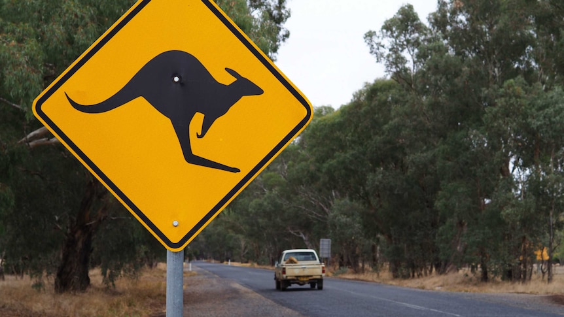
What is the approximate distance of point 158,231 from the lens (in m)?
2.48

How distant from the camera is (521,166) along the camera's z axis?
3097 cm

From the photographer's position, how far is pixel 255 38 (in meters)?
14.4

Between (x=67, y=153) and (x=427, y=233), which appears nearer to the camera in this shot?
(x=67, y=153)

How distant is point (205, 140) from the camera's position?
2.54 metres

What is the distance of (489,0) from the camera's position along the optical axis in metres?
33.4

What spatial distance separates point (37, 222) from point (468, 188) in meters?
21.9

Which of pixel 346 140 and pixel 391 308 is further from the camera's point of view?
pixel 346 140

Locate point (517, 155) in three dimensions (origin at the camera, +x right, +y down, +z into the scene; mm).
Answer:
(11179, -155, 30672)

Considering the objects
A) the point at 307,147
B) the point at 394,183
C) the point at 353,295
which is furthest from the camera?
the point at 307,147

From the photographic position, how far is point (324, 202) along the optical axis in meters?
56.6

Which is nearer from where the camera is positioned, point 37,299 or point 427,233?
point 37,299

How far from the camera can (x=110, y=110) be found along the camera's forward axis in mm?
2537

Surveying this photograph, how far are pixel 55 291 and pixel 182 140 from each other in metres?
20.1

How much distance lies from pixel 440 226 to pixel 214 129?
39.1 m

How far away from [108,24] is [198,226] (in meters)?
11.8

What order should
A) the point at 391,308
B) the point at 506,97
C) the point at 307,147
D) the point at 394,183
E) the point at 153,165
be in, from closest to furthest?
the point at 153,165 < the point at 391,308 < the point at 506,97 < the point at 394,183 < the point at 307,147

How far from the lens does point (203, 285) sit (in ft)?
114

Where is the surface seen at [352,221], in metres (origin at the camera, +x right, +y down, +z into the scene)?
(5.23, 4.67, 48.09)

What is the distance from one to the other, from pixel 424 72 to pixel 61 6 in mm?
25252

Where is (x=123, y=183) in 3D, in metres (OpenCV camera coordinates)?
(-0.62, 0.10, 2.52)

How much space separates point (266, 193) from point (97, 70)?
2322 inches

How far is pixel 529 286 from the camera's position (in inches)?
1114
